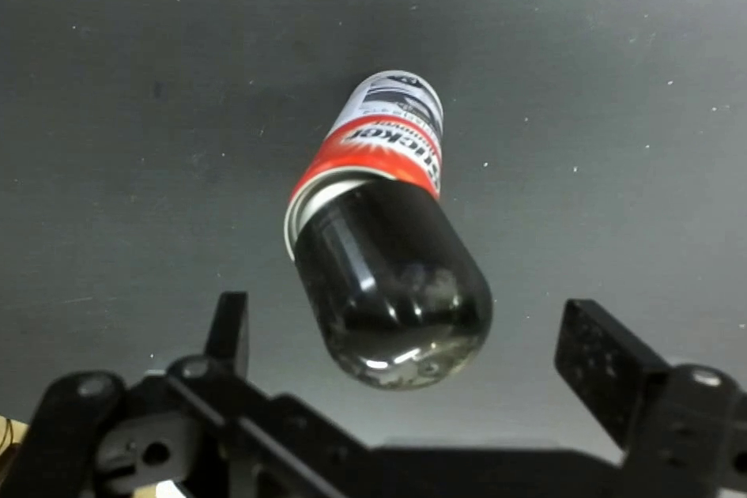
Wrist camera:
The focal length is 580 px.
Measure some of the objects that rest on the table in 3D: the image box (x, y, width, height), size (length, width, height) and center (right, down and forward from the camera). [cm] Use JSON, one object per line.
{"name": "spray can", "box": [285, 70, 207, 320], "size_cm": [6.5, 4.1, 19.3], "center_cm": [0.9, -3.0, 23.8]}

